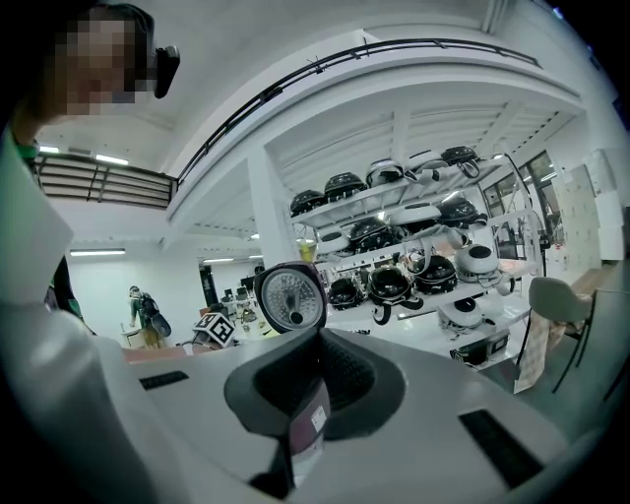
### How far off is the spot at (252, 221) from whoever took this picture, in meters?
Looks like 3.584 m.

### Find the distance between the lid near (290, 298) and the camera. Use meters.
0.511 m from the camera.

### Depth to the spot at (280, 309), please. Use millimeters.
It's roughly 531 mm from the lens.

